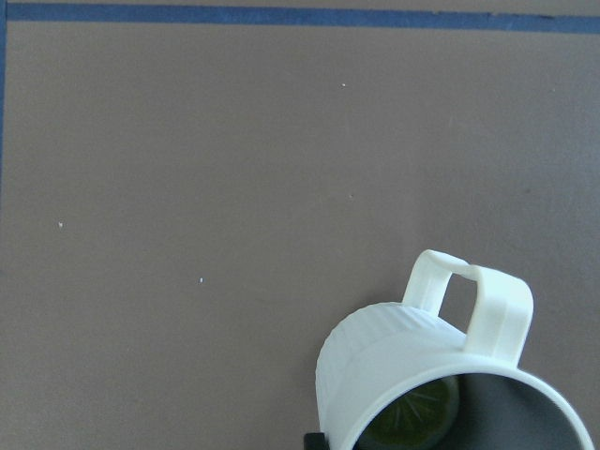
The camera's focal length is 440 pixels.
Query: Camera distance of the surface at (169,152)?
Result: Approximately 232 mm.
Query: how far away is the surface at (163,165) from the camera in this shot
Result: Approximately 231 mm.
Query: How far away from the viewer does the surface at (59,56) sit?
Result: Approximately 231 mm.
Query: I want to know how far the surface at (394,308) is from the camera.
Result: Approximately 225 mm.
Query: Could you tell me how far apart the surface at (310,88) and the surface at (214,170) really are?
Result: Approximately 68 mm.
